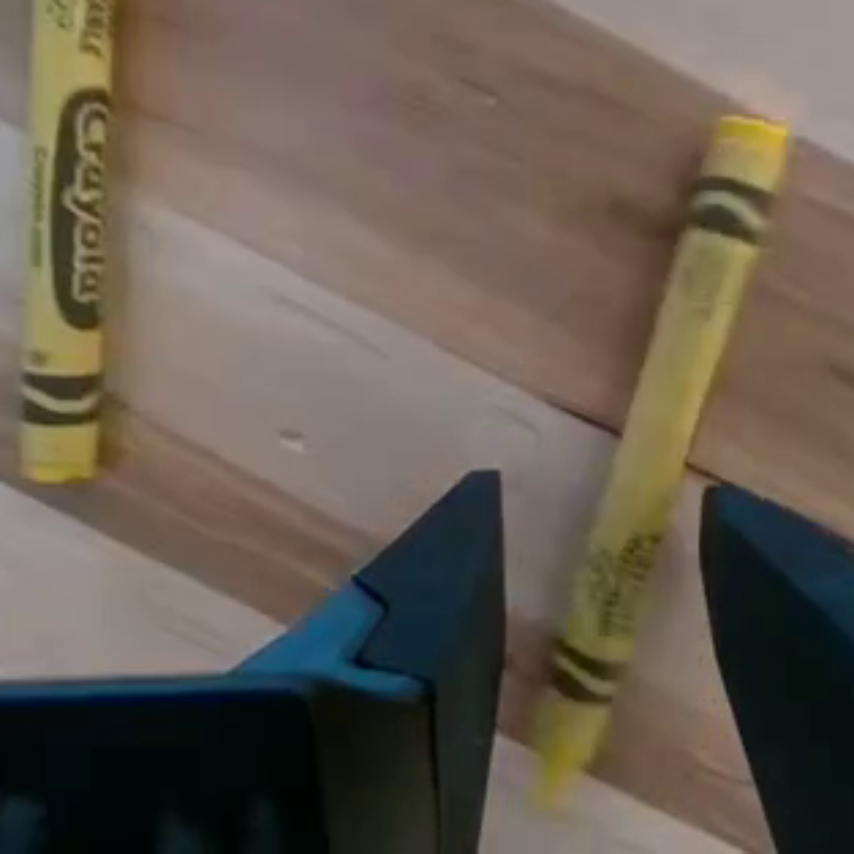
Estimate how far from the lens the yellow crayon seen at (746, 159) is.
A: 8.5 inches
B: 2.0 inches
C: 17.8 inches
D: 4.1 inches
D
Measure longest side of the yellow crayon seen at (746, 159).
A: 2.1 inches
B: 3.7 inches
B
